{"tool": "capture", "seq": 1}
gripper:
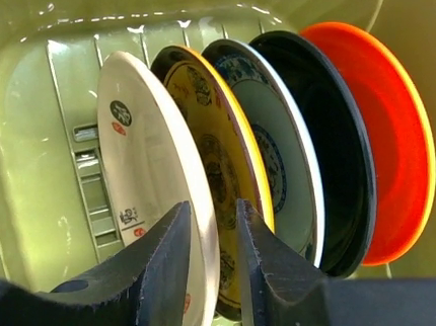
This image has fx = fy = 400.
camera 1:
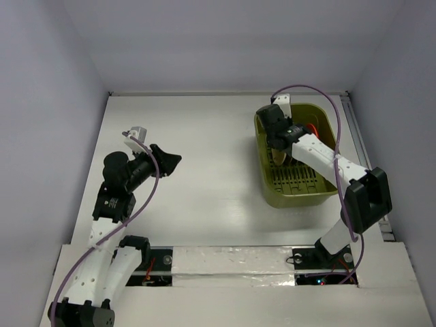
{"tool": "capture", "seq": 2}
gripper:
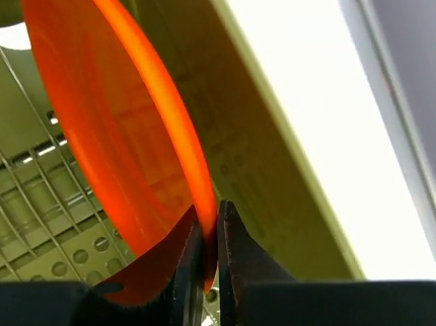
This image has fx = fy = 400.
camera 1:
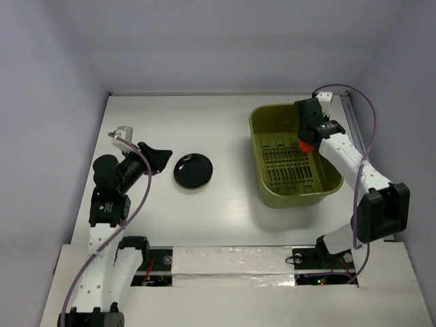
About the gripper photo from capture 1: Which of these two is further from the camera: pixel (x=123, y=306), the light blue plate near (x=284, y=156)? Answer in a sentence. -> Between pixel (x=123, y=306) and the light blue plate near (x=284, y=156), the greater distance from the camera belongs to the light blue plate near (x=284, y=156).
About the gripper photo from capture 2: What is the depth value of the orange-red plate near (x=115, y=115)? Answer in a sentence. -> Seen from the camera, the orange-red plate near (x=115, y=115) lies at a depth of 19.5 cm.
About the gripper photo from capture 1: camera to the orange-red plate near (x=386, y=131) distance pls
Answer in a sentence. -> The estimated depth of the orange-red plate near (x=386, y=131) from the camera is 19.9 cm.
